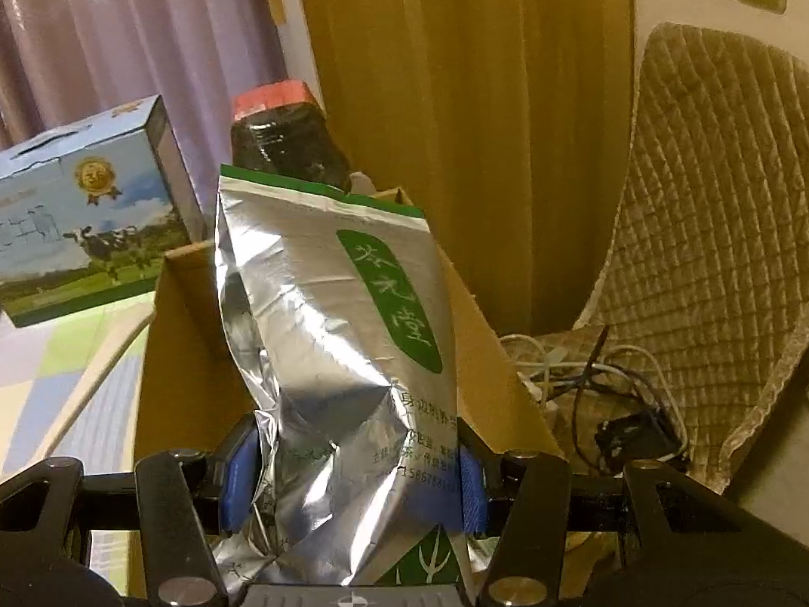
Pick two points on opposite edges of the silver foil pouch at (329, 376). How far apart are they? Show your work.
Physical size: about 5.0 cm
Opposite edges: (243, 376), (453, 376)
Size in pixels = 453 - 243 = 210 px
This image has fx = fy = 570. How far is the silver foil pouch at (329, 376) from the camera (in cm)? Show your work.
Depth = focal length * physical size / size in pixels = 570 * 5.0 / 210 = 13.6 cm
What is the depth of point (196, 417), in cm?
42.9
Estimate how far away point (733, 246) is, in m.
0.588
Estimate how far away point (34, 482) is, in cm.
7.9
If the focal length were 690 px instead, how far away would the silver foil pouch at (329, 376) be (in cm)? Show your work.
Depth = focal length * physical size / size in pixels = 690 * 5.0 / 210 = 16.4 cm
